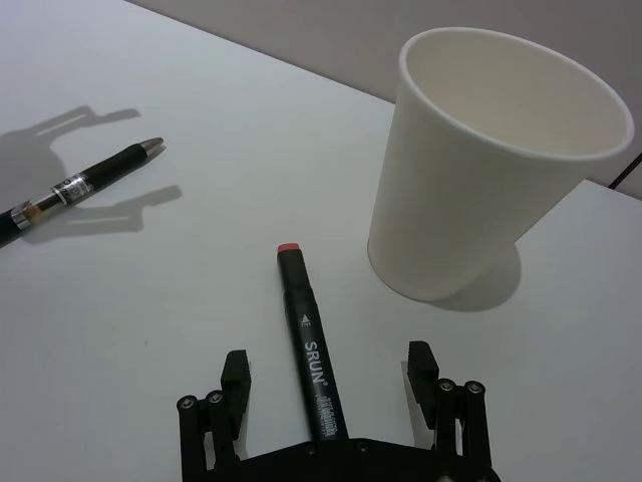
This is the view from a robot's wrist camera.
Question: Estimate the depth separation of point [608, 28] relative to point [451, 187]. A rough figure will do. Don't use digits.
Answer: Ten centimetres.

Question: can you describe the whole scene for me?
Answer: a white tabletop holds a plain white cup, a black marker with a red end, and a black and clear pen at the left edge. the black fingers of a gripper reach in from the bottom, on either side of the marker. there's a plain pale wall behind the table.

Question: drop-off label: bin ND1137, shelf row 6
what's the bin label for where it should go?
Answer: ND1137

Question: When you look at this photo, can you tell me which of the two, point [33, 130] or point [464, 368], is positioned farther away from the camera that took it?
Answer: Point [33, 130].

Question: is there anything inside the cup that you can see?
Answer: no, it looks empty

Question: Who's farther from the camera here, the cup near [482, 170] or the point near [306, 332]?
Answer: The point near [306, 332].

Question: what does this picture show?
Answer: a black gripper is open around a dark marker on a white table, with a white cup and a pen nearby.

